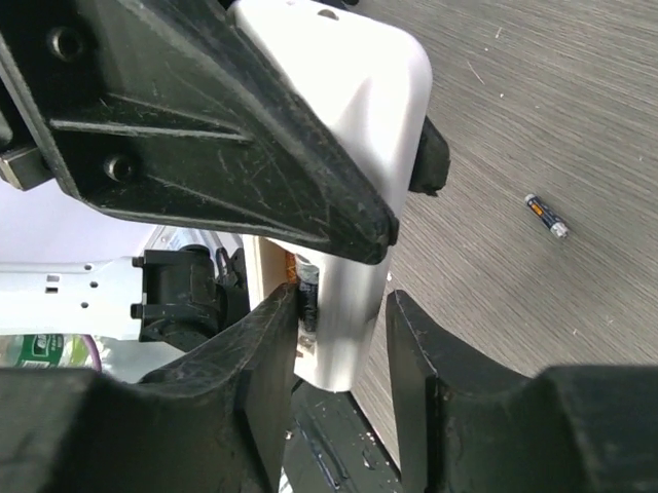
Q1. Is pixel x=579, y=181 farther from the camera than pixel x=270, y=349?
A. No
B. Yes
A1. B. Yes

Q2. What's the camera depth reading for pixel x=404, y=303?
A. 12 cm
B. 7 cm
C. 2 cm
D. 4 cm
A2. A. 12 cm

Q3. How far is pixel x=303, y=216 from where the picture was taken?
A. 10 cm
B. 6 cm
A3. A. 10 cm

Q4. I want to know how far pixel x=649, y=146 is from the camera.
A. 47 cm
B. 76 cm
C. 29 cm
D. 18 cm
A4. C. 29 cm

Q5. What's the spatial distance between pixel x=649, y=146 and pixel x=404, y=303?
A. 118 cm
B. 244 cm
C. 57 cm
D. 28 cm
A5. D. 28 cm

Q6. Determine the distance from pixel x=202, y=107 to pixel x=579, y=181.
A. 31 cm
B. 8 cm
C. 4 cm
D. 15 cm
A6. A. 31 cm

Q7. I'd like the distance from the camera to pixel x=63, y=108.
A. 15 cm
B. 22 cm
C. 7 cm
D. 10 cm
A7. D. 10 cm

